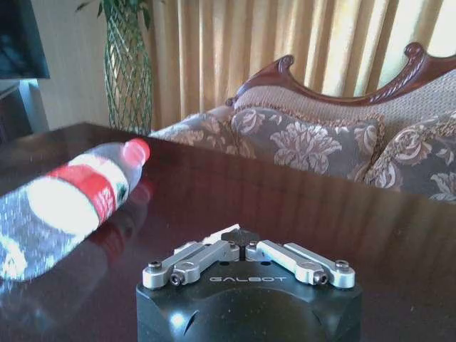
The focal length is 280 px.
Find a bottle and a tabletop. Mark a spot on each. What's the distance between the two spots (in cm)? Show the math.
Bottle: pixel (72, 199), depth: about 22.7 cm
Tabletop: pixel (299, 207), depth: about 30.9 cm
Gap in the image plane: about 20.8 cm
Depth gap = 30.9 - 22.7 = 8.2 cm
Distance = sqrt(gap in the image plane^2 + depth gap^2) = sqrt(20.8^2 + 8.2^2) = 22.4 cm
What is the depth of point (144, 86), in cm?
187.5
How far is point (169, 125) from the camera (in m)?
2.615
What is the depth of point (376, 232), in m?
0.273
